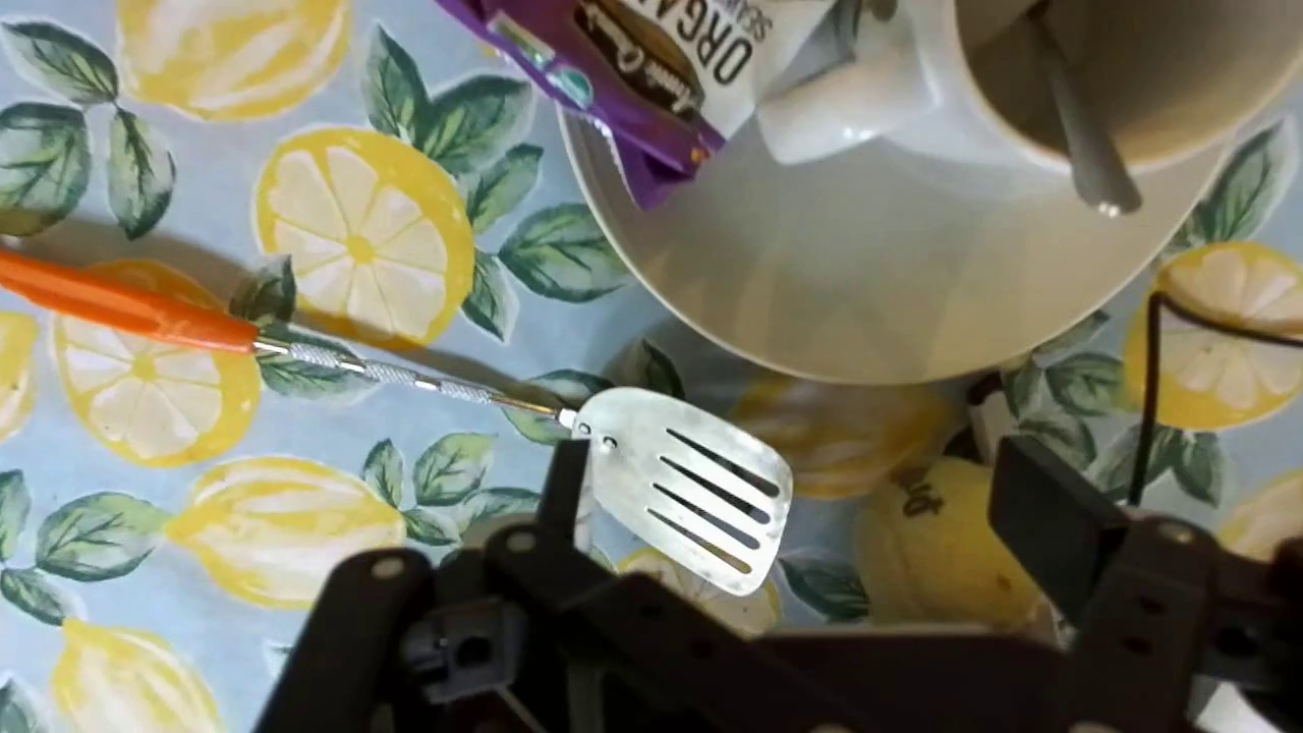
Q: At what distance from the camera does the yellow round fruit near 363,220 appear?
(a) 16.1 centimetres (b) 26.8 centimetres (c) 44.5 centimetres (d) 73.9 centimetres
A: (b)
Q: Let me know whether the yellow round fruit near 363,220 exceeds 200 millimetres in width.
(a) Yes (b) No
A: (b)
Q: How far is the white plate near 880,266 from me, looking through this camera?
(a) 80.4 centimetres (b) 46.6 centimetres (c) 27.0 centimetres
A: (c)
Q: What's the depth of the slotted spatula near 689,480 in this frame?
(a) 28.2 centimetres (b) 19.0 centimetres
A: (a)
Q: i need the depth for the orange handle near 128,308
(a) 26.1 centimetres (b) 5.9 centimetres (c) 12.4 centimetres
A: (a)
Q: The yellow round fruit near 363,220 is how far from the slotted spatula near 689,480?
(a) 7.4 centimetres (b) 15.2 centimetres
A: (b)
